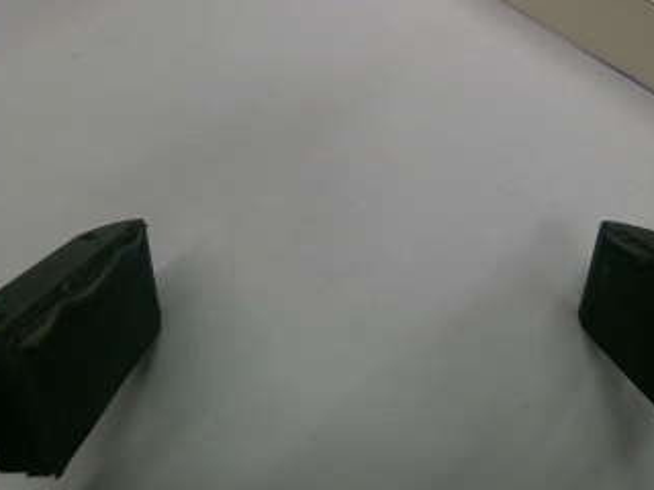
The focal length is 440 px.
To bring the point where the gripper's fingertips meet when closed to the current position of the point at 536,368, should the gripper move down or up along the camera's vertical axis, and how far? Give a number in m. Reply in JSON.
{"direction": "down", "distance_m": 0.019}

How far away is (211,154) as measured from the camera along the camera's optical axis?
0.366ft

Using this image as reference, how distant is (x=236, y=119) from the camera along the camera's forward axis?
0.12 meters

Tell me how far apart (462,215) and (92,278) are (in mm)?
78

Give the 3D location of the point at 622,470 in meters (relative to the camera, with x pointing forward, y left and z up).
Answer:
(0.083, -0.057, -0.044)

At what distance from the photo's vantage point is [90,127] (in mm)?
115

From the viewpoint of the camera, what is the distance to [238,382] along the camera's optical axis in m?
0.09

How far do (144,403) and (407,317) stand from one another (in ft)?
0.18

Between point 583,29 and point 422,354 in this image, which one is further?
point 583,29

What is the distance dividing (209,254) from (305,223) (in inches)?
0.90

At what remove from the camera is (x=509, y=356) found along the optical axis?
92 millimetres

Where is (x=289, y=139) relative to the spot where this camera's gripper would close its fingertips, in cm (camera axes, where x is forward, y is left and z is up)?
(0.1, 2.3, 3.3)

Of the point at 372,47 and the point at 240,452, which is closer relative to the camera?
the point at 240,452

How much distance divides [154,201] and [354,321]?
0.06m

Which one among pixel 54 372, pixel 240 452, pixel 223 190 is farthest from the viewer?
pixel 223 190

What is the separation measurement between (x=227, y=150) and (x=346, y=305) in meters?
0.05

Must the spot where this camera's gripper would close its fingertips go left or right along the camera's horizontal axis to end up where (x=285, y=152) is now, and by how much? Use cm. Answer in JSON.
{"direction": "left", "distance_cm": 2.4}

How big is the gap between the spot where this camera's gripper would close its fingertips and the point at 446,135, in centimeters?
3.9

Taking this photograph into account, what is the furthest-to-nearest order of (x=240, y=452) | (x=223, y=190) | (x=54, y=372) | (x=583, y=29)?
(x=583, y=29)
(x=223, y=190)
(x=240, y=452)
(x=54, y=372)

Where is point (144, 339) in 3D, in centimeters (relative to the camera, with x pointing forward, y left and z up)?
(8.3, 3.4, -1.8)

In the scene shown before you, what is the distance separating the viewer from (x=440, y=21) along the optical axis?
13.0 cm

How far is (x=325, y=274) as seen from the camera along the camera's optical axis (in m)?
0.10

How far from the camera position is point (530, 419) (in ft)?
0.28

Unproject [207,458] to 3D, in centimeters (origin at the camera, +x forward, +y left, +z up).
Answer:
(8.5, 2.3, -4.1)

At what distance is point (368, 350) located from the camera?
3.63 inches

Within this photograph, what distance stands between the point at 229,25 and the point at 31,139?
0.06 metres
